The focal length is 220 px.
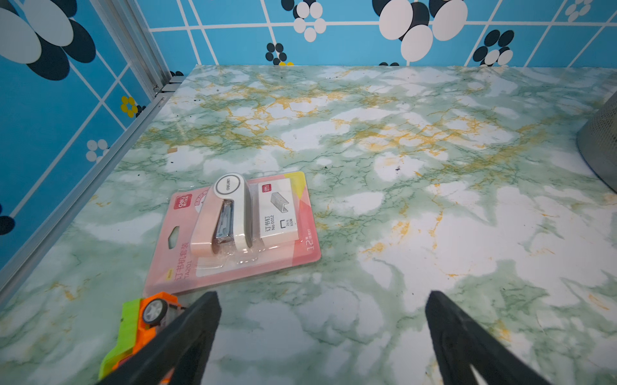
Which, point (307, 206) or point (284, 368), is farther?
point (307, 206)

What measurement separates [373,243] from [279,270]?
8.5 cm

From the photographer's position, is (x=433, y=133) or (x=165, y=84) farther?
(x=165, y=84)

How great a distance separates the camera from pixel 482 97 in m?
0.35

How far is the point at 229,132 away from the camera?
0.957 ft

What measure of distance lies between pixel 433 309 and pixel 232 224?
15.2 centimetres

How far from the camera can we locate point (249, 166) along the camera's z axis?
25.3 cm

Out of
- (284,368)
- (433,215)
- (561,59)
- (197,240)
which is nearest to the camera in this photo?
(284,368)

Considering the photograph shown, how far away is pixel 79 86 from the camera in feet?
0.94

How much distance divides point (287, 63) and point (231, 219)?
33.8 cm

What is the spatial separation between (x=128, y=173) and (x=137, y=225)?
83 mm

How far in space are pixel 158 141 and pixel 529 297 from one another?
418 millimetres

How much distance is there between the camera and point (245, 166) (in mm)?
252

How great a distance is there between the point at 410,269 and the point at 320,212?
0.09 meters

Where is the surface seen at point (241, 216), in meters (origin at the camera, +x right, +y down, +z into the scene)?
(-0.065, 0.028, 0.180)

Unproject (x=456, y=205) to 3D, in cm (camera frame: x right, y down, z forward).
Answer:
(13.9, 2.4, 21.8)

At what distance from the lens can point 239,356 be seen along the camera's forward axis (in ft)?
0.47

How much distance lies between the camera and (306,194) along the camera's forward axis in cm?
22.2

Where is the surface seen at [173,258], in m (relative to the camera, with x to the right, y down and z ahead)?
(-0.124, 0.061, 0.183)

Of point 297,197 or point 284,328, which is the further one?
point 297,197

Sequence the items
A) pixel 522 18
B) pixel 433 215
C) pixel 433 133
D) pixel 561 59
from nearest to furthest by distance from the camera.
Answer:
pixel 433 215 < pixel 433 133 < pixel 522 18 < pixel 561 59

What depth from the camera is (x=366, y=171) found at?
0.810 feet

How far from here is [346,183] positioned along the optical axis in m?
0.24
